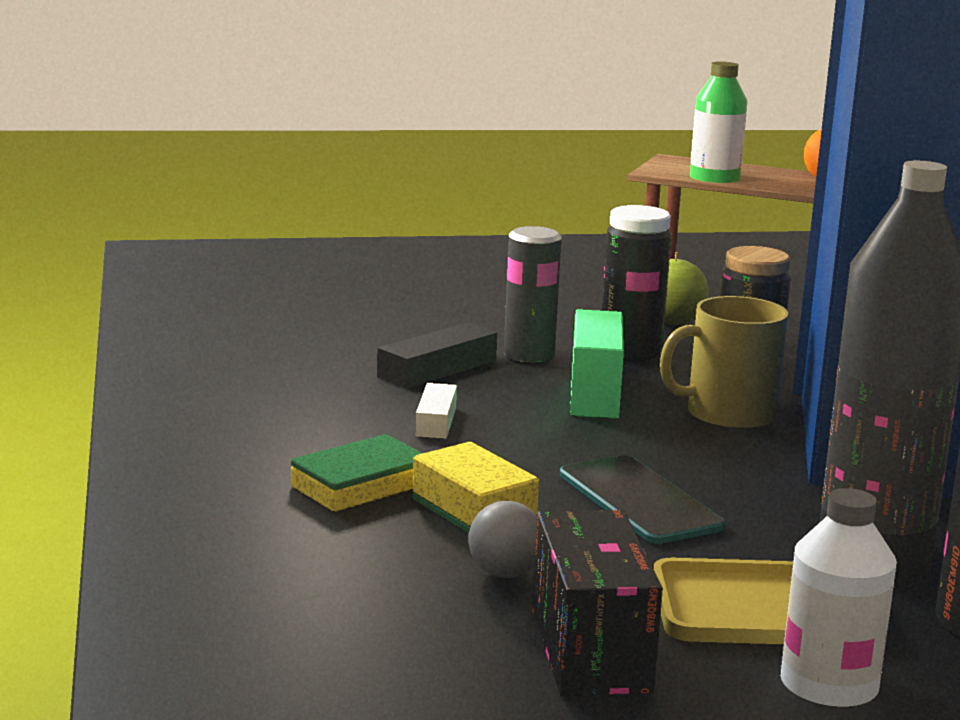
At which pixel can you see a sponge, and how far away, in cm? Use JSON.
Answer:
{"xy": [355, 472], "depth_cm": 131.7}

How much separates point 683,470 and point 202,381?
1.578ft

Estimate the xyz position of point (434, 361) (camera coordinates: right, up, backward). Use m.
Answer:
(-0.045, -0.001, -1.596)

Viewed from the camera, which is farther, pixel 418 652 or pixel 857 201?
pixel 857 201

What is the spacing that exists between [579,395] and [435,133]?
4396 millimetres

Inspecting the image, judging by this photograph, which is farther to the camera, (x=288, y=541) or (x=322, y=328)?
(x=322, y=328)

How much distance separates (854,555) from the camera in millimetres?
1026

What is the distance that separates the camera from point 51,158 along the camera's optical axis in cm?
520.7

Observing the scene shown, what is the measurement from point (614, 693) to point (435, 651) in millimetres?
127

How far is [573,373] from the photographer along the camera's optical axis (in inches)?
59.43

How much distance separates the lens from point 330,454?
4.429ft

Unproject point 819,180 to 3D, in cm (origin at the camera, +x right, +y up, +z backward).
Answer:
(32.0, 16.9, -152.7)

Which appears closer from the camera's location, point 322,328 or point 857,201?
point 857,201

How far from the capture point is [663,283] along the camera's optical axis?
1657mm

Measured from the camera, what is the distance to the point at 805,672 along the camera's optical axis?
105.5 centimetres

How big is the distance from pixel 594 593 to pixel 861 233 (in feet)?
1.476

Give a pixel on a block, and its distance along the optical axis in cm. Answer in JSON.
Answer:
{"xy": [597, 364], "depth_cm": 150.5}

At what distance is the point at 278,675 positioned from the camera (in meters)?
1.062

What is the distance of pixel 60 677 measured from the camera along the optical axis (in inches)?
87.64
